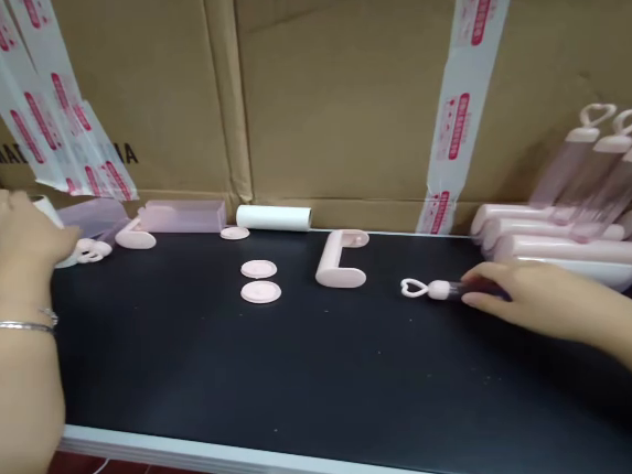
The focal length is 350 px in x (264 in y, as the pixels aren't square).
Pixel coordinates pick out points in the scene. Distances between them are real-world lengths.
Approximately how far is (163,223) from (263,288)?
242 mm

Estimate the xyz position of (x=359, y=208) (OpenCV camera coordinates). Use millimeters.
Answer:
(56, -45, 504)

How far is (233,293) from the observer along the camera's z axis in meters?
0.337

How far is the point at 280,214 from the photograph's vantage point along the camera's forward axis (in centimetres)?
47.7

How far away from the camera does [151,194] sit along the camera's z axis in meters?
0.503

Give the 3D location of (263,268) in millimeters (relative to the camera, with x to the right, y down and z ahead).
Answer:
(-59, 47, 376)

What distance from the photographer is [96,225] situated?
0.476m

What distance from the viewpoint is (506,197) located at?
1.587 feet

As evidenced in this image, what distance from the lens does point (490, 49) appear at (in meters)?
0.405

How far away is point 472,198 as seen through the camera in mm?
486

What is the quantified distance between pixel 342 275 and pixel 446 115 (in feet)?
0.854

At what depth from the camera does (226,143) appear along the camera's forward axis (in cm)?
46.2

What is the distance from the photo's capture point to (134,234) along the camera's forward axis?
0.419 m

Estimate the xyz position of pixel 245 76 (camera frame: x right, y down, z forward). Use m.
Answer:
(-0.082, -0.224, 0.428)
